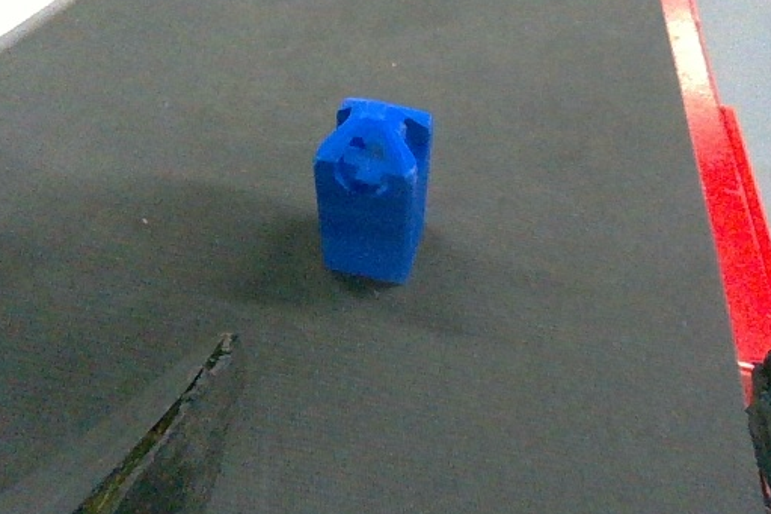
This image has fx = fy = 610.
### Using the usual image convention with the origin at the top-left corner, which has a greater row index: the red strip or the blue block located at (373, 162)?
the red strip

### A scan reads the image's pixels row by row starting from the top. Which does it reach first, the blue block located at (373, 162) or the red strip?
the blue block

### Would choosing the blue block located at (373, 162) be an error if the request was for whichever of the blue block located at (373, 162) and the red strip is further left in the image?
no

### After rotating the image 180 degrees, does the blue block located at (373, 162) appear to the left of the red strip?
no

